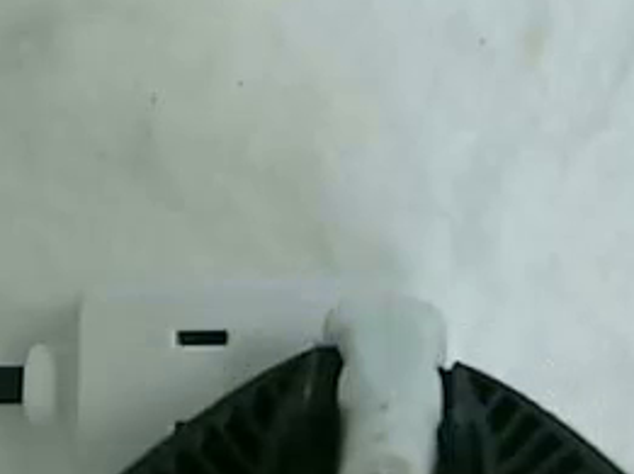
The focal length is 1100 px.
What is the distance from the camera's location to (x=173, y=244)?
0.554 ft

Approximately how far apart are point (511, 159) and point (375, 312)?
4.1 cm

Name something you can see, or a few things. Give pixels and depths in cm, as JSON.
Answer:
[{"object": "inline socket", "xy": [163, 356], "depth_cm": 15.9}, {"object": "white plug", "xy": [382, 441], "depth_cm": 12.1}]

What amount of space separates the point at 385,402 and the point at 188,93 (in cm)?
6.7

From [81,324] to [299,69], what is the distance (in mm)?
50

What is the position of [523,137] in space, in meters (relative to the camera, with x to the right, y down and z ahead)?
(0.032, -0.015, 0.167)

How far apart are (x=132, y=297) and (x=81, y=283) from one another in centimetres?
1.2

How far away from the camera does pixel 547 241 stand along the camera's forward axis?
0.166 meters

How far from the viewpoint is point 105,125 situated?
0.561 feet

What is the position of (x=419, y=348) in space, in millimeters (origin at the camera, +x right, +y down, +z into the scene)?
(12, 14, 134)

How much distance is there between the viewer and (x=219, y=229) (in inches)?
6.64

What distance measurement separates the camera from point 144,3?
0.173 m

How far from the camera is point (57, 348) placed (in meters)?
0.168

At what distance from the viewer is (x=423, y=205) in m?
0.167

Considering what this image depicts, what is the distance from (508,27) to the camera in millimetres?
169
